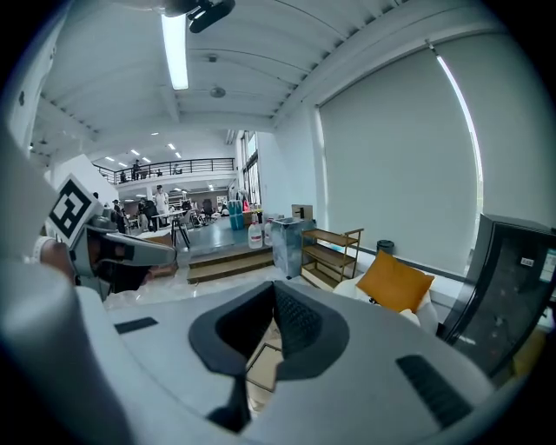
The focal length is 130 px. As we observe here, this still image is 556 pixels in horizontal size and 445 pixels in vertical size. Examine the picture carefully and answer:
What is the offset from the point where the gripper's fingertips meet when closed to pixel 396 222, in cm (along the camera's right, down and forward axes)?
(120.3, -0.9, 94.2)

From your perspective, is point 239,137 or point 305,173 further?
point 239,137

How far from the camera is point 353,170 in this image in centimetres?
142.4

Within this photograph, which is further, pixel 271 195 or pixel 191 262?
pixel 271 195

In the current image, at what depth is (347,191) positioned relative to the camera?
1.550 metres

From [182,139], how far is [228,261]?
21.340 feet

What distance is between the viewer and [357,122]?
1205 millimetres

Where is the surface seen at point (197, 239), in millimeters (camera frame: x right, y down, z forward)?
(-2005, 551, 3006)

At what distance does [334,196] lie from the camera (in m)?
1.769

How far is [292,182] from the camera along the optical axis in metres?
2.339

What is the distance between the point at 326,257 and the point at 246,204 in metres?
4.534

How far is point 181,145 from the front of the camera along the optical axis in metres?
5.067

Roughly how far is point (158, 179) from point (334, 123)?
737.8cm

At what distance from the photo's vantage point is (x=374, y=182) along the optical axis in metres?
1.205

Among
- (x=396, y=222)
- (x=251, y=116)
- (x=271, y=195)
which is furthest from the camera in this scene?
(x=271, y=195)

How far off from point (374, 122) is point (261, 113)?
2090mm

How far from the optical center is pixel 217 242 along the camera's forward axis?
9.108ft

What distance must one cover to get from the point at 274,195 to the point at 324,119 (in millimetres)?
1860

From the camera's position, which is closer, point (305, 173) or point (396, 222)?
point (396, 222)

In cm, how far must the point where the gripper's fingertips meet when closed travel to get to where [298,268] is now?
183.5

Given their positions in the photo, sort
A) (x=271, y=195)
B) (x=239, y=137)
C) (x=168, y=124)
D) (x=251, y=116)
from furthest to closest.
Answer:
(x=239, y=137)
(x=271, y=195)
(x=251, y=116)
(x=168, y=124)

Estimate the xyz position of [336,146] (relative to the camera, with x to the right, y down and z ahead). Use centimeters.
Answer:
(80.7, -96.5, 156.5)

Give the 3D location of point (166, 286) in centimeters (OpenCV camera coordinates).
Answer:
(-169.7, 105.5, 152.5)

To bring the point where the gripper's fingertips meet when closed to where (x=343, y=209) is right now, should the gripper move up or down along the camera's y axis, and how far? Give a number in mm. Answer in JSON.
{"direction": "up", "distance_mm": 169}

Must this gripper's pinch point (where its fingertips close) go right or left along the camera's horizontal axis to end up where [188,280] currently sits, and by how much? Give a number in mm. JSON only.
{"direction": "left", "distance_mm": 1323}

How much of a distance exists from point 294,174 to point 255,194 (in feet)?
10.846

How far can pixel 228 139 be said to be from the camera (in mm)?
5879
